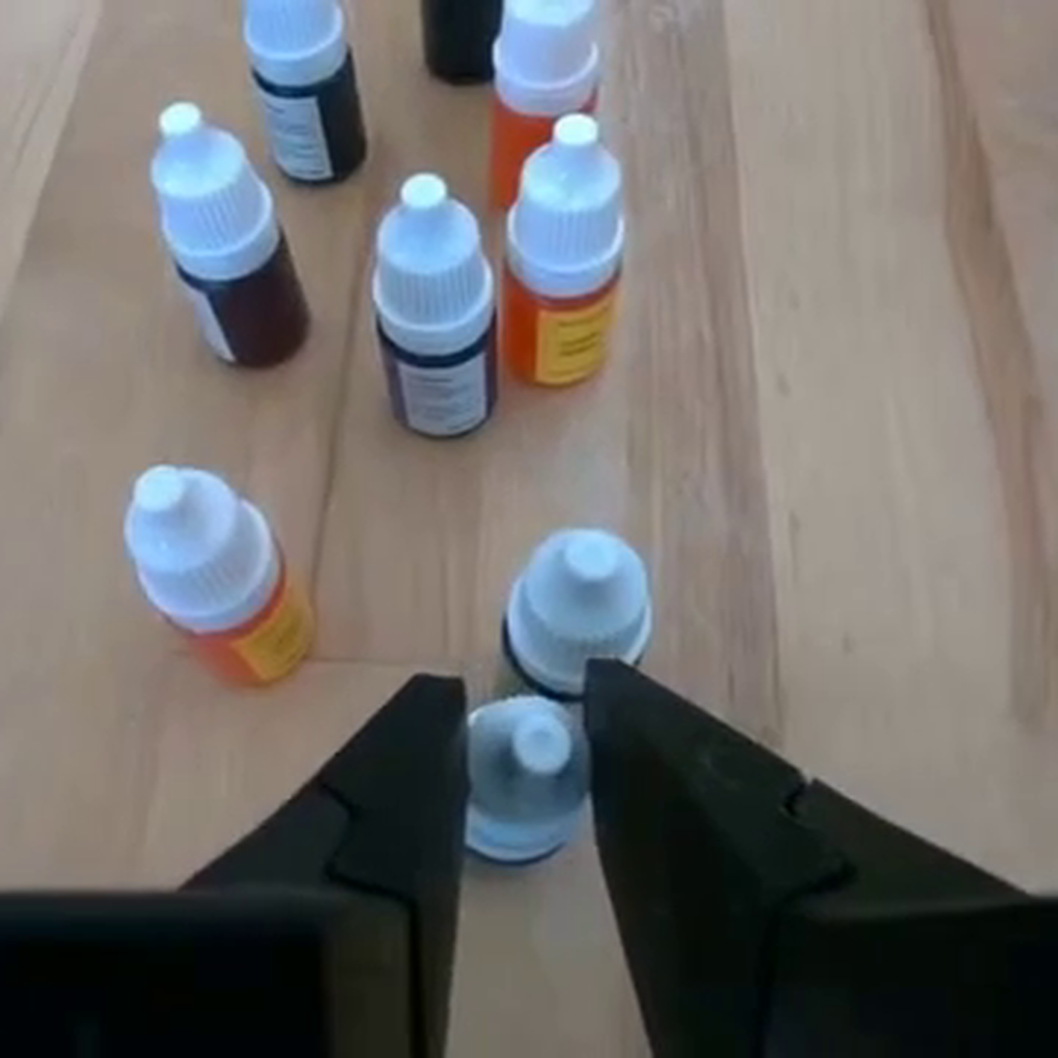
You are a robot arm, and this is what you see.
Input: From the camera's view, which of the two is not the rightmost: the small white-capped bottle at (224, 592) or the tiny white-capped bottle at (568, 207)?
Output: The small white-capped bottle.
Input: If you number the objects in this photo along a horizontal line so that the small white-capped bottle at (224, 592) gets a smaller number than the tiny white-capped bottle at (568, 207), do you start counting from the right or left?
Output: Left.
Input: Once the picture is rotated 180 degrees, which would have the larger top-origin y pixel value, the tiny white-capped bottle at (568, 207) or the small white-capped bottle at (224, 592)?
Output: The tiny white-capped bottle.
